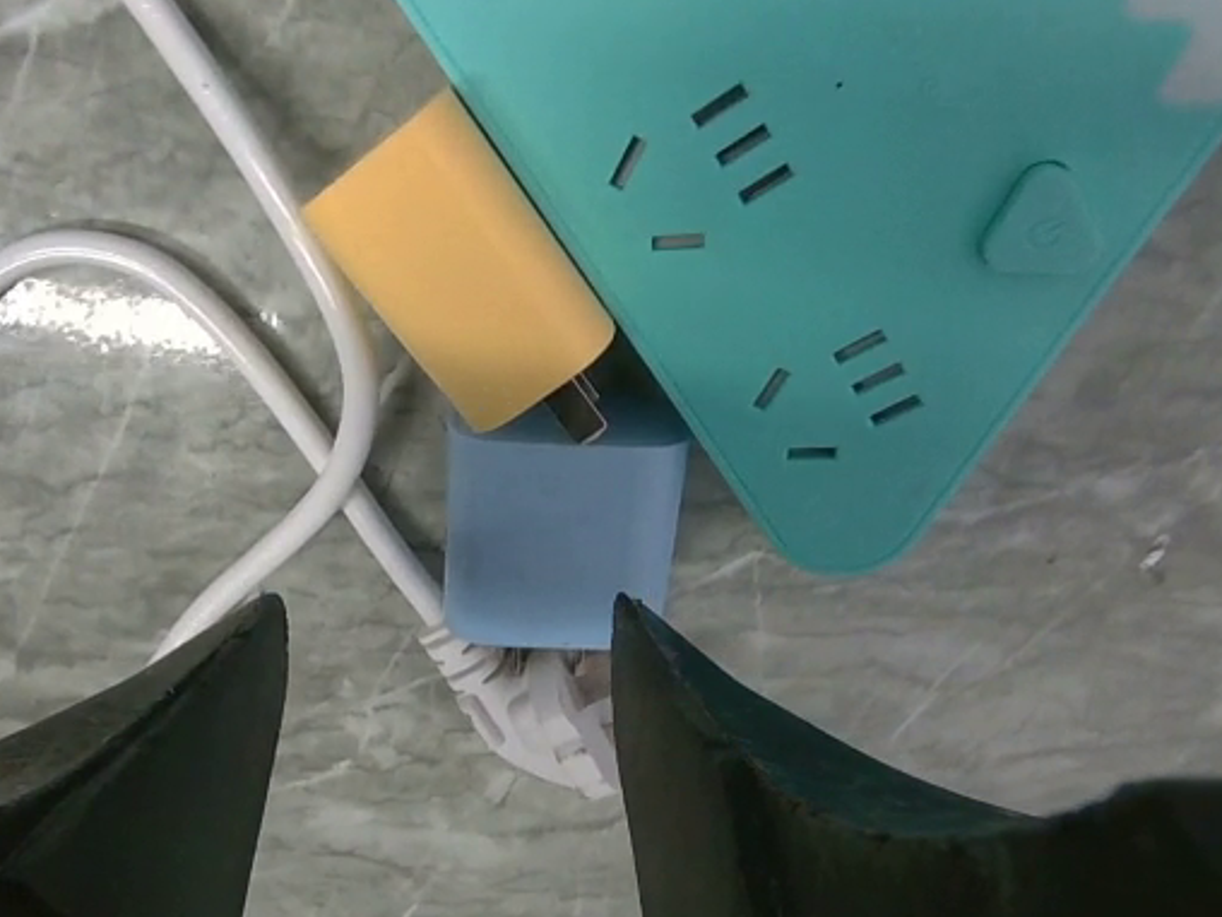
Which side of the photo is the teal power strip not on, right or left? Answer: Left.
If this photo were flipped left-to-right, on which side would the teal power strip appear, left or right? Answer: Left.
